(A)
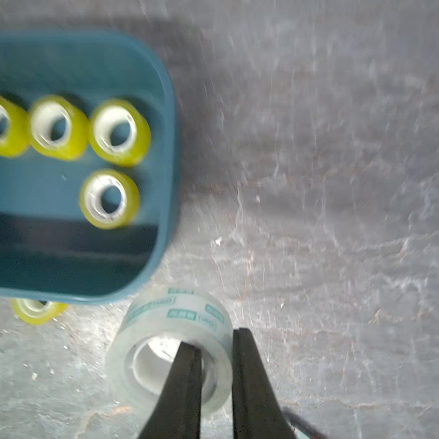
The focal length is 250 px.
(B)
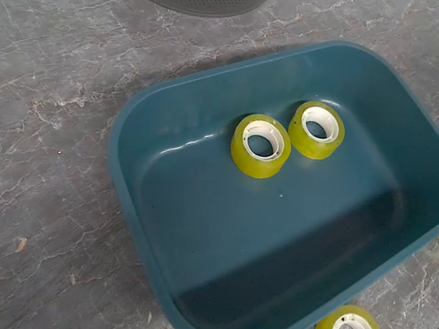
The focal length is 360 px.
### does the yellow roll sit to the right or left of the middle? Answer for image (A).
Left

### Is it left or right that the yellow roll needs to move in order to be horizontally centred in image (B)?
Left

